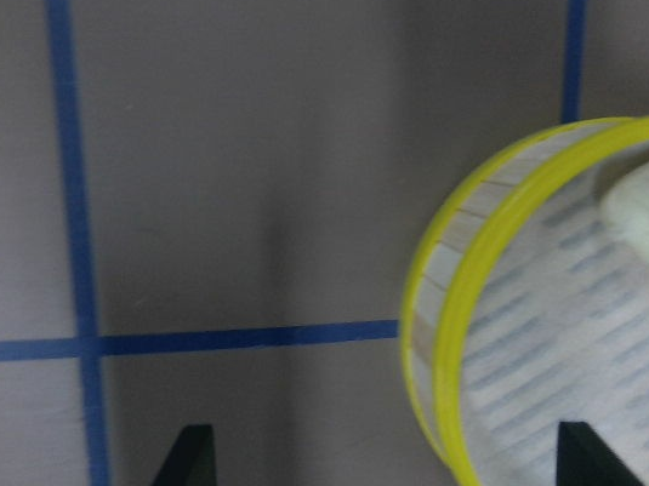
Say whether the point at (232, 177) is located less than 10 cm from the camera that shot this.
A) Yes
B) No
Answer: B
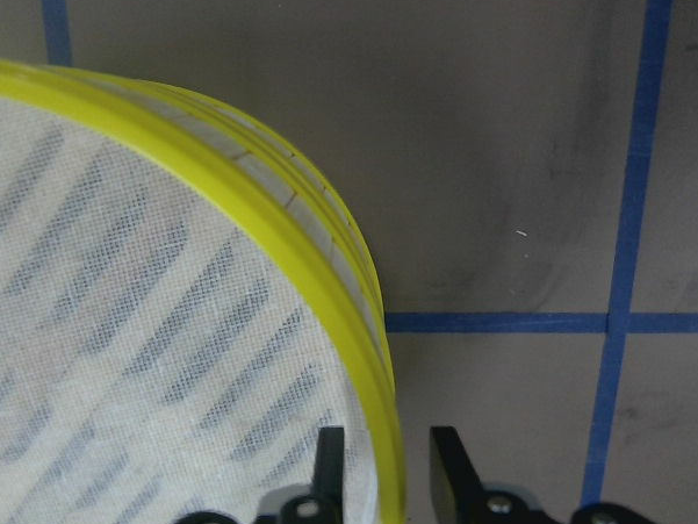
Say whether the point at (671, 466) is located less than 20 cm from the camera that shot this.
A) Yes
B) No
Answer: B
